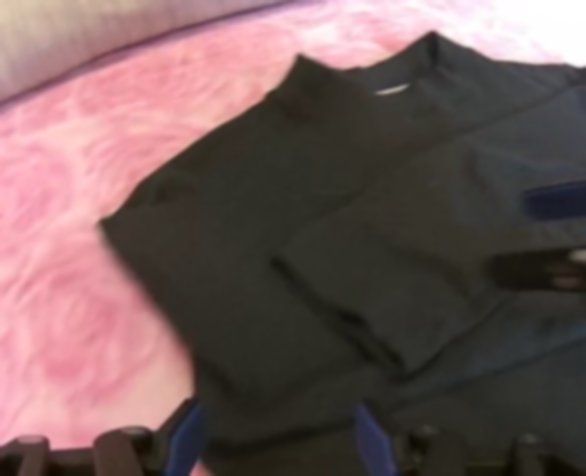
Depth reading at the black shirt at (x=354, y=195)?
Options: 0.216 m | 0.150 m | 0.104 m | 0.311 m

0.311 m

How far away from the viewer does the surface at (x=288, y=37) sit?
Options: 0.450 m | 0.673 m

0.450 m

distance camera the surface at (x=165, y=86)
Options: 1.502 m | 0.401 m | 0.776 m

0.401 m

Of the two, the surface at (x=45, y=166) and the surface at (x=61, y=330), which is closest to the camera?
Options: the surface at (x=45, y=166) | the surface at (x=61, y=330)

the surface at (x=61, y=330)

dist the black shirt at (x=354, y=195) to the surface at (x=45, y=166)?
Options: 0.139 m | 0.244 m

0.244 m

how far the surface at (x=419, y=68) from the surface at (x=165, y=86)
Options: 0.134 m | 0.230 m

0.230 m

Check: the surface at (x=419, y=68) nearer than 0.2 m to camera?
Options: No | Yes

No

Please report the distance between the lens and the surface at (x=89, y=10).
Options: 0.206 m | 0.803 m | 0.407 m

0.407 m

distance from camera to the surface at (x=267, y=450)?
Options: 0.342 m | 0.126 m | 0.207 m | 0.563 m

0.207 m

